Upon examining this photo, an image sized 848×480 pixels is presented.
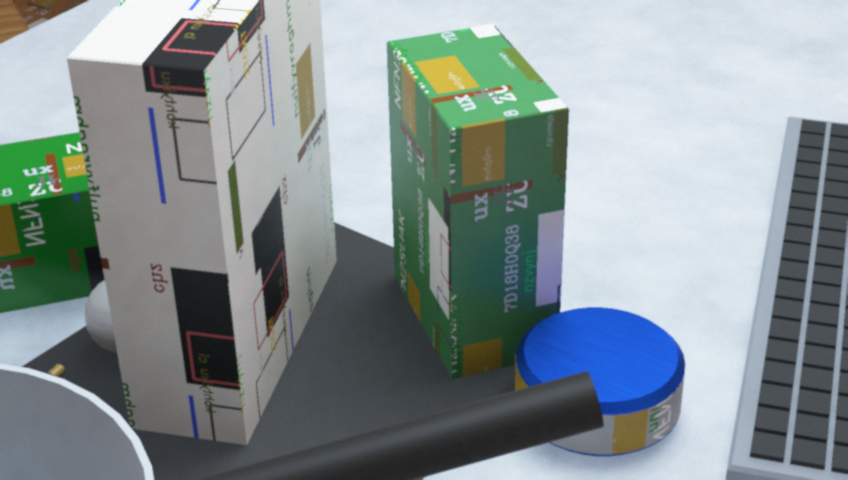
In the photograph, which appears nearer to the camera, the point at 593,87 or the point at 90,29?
the point at 593,87

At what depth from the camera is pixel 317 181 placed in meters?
0.796

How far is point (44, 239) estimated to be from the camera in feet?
2.636

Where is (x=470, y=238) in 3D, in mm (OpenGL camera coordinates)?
(23, 1, -716)

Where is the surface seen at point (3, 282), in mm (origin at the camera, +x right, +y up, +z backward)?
(-236, -24, -810)

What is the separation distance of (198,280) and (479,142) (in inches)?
5.82

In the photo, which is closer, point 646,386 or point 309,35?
point 646,386

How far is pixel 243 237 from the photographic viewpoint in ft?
2.233

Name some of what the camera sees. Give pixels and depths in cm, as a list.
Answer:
- box [475, 192]: 70.2 cm

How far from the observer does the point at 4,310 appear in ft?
2.689

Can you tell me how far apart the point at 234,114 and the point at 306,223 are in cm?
14.4

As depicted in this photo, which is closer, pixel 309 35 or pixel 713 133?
pixel 309 35

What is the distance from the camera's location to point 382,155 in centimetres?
96.1

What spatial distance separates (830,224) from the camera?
85.1 cm

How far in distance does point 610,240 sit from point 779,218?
10.1 cm

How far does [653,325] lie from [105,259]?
0.278 meters

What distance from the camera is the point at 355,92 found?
1.037 metres

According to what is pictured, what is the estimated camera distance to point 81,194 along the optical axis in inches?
31.32
